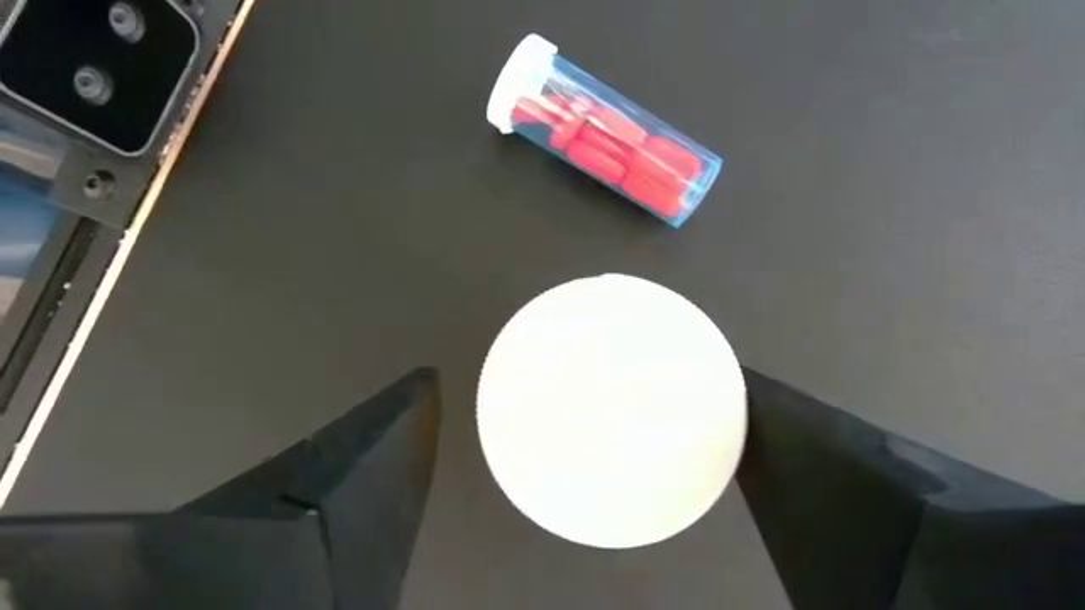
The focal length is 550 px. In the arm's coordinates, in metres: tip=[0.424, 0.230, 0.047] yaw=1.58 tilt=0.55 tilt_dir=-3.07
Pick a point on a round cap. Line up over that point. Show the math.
Round cap: at (612, 383)
Spot straight below the gripper: (593, 392)
Gap right in the picture ≈ 0.003 m
Gap up in the picture ≈ 0.002 m
Picture right, in the arm's axes = (cos(yaw), sin(yaw)) = (cos(1.58), sin(1.58)) = (-0.009, 1.000)
Picture up, in the arm's axes = (-sin(yaw), cos(yaw)) = (-1.000, -0.009)
Move = gap right × picture right + gap up × picture up = 0.003 × (-0.009, 1.000) + 0.002 × (-1.000, -0.009) = (-0.002, 0.003) m
New position = tip + move = (0.424, 0.230) + (-0.002, 0.003) = (0.422, 0.233) m
Distance to move = √((-0.002)² + 0.003²) = 0.004 m
Lined up already (within 0.02 m)? 0.004 < 0.02, so yes
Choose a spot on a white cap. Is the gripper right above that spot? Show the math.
White cap: at (529, 66)
Spot straight below the gripper: (593, 392)
Gap right in the picture ≈ -0.014 m
Gap up in the picture ≈ 0.088 m
Picture right, in the arm's axes = (cos(yaw), sin(yaw)) = (cos(1.58), sin(1.58)) = (-0.009, 1.000)
Picture up, in the arm's axes = (-sin(yaw), cos(yaw)) = (-1.000, -0.009)
Move = gap right × picture right + gap up × picture up = -0.014 × (-0.009, 1.000) + 0.088 × (-1.000, -0.009) = (-0.088, -0.015) m
New position = tip + move = (0.424, 0.230) + (-0.088, -0.015) = (0.336, 0.215) m
Distance to move = √((-0.088)² + (-0.015)²) = 0.089 m
Lined up (within 0.02 m)? 0.089 ≥ 0.02, so no
